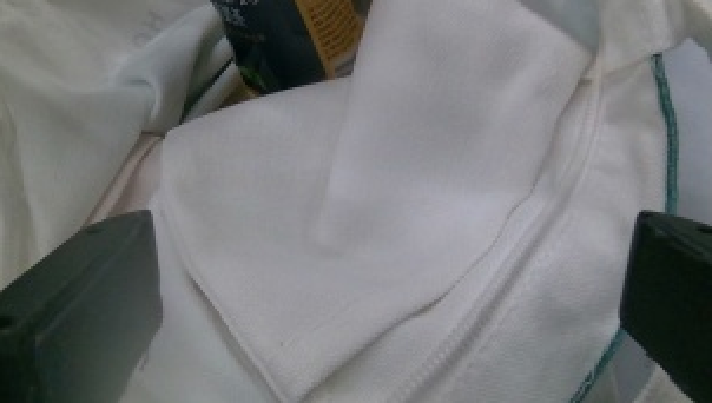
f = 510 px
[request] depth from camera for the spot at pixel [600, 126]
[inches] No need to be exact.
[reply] about 6 in
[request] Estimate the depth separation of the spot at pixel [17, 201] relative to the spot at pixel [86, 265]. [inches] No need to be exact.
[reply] about 4 in
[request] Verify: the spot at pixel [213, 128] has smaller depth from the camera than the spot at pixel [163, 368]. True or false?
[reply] false
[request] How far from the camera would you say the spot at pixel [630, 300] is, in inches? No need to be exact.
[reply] about 3 in
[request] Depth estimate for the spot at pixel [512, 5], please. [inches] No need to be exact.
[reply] about 6 in
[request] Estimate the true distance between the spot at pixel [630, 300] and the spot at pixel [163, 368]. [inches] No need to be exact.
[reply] about 4 in
